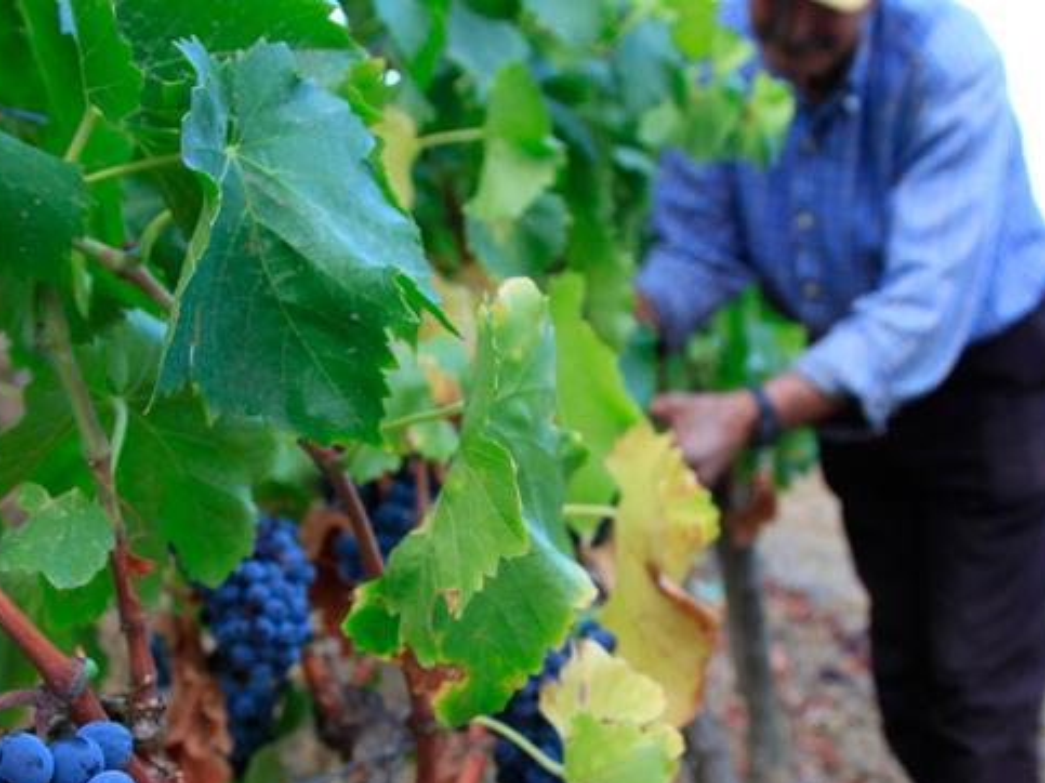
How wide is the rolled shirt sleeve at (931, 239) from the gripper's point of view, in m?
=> 0.147 m
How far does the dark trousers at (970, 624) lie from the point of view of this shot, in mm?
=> 3105 mm
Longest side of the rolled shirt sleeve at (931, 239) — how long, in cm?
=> 55.1 cm
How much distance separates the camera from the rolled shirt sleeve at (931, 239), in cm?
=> 277.4 cm
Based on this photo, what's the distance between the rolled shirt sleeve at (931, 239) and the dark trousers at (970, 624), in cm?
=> 65.1 cm
